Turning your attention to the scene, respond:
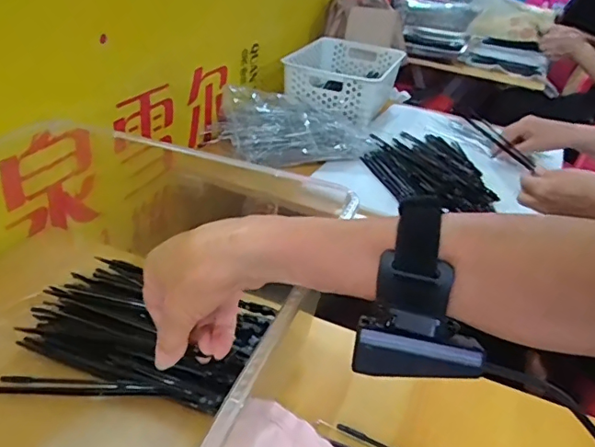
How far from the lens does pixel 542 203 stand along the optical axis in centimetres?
66.2

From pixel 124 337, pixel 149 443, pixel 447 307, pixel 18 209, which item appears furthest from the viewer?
pixel 18 209

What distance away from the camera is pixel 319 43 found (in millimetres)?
1217

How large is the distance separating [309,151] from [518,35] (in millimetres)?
1275

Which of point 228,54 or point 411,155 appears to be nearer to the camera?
point 411,155

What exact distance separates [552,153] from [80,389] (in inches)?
36.38

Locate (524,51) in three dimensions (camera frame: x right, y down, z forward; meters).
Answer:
(0.729, -0.550, 1.650)

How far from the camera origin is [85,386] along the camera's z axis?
386 mm

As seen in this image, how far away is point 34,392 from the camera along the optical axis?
1.248ft

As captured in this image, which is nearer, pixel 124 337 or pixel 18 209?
pixel 124 337

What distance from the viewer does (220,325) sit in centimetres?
34.7

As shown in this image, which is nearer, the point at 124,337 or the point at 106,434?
the point at 106,434

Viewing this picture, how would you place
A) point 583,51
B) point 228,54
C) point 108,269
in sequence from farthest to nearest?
1. point 583,51
2. point 228,54
3. point 108,269

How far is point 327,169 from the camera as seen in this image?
0.861 meters

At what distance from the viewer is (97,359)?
40.3cm

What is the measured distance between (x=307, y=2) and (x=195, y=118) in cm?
70.5

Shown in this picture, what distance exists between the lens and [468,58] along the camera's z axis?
1.466m

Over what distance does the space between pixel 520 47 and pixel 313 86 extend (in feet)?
3.334

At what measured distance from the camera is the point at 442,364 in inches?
11.03

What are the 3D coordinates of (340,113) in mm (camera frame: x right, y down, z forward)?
(85, -216, 1008)

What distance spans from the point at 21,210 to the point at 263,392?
1.069 ft

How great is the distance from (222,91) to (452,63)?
0.847 m

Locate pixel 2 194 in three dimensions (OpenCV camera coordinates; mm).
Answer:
(-296, -29, 516)
